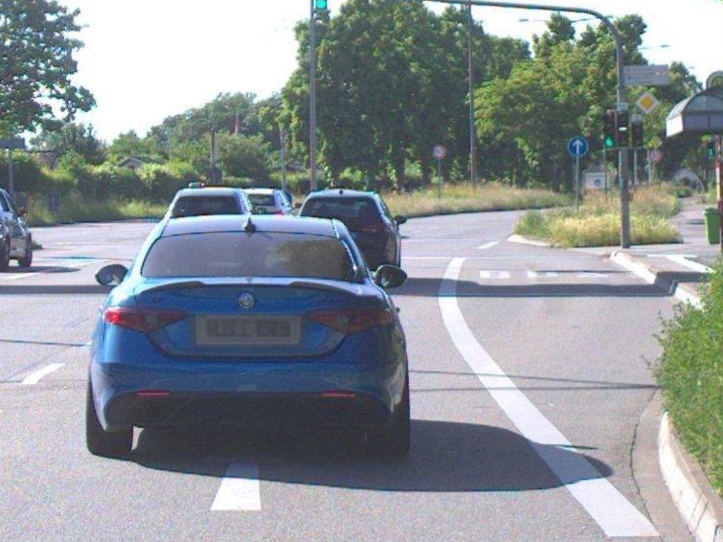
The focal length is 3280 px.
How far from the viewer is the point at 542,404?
24.8 m

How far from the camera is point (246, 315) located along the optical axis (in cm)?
1789

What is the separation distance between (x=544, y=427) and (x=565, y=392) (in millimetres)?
3669

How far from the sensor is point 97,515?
16243mm

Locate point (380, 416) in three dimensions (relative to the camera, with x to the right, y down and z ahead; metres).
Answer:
(0.10, 0.77, 17.66)

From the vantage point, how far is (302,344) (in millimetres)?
18000

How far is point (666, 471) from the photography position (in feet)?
62.5

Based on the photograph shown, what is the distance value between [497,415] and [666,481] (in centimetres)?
546

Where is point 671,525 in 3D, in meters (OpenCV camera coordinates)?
(1.50, 1.22, 15.94)

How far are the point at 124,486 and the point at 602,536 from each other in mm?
3521

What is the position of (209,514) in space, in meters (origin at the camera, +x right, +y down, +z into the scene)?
(-0.76, 1.21, 16.35)

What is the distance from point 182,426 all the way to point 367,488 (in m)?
1.07

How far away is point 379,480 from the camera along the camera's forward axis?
1836cm

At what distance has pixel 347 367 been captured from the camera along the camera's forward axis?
58.8 ft

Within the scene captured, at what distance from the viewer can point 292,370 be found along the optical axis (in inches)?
703

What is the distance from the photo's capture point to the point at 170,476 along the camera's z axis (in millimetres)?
18623
